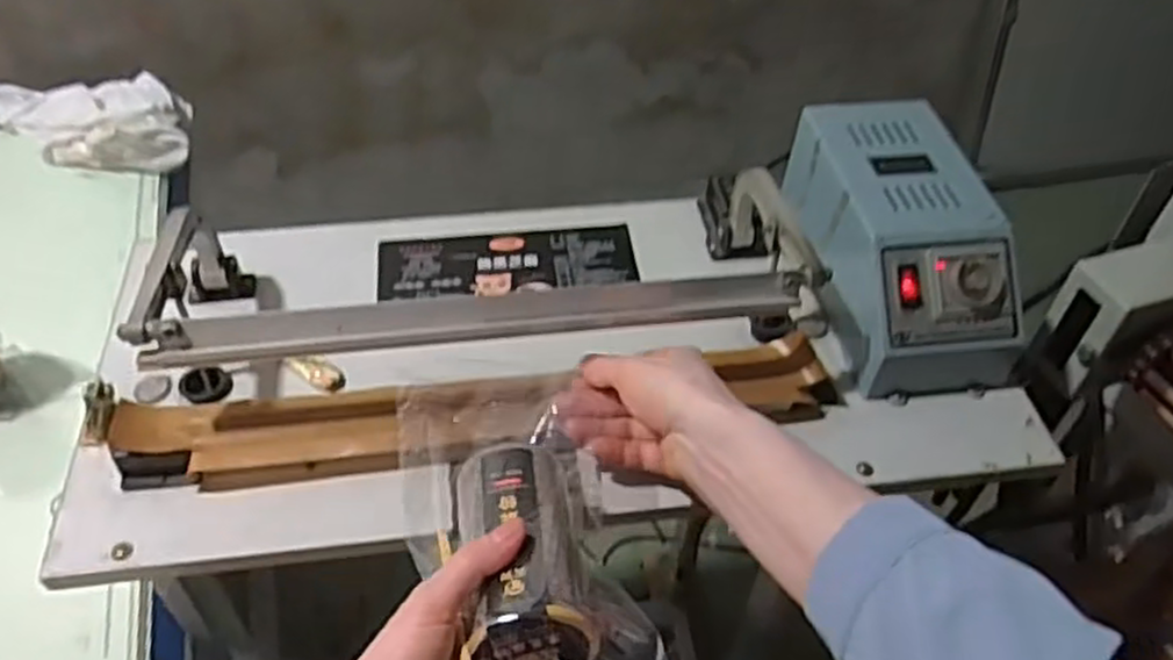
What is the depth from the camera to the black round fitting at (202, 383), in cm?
63.6
